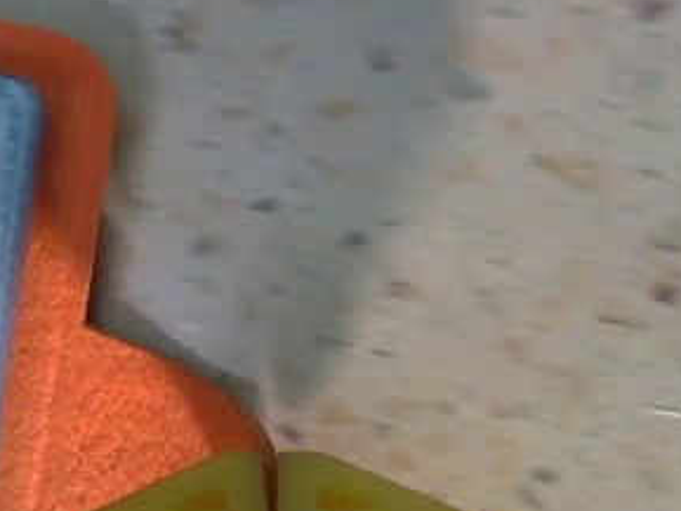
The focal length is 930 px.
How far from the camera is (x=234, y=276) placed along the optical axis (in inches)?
3.87

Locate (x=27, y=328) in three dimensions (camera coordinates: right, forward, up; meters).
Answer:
(-0.034, 0.100, -0.008)

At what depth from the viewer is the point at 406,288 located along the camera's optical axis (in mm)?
96

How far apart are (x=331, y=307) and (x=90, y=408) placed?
0.03 m

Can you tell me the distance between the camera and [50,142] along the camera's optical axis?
0.10 metres

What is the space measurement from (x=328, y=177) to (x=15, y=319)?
0.04 meters

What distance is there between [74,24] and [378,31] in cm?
3.2

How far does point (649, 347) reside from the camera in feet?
0.31

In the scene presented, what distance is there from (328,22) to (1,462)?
0.06 metres

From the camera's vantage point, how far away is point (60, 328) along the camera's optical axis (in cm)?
9.9

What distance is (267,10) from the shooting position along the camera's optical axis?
0.09 meters

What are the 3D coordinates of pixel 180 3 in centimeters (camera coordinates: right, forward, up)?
(-1.7, 9.2, 2.6)

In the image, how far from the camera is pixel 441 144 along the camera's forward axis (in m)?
0.09

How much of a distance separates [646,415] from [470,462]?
0.059ft

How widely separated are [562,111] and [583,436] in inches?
1.28

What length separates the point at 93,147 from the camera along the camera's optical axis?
3.74 inches

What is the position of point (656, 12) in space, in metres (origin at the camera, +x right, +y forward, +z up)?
(0.029, 0.086, 0.023)

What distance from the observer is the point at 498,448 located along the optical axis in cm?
9.8
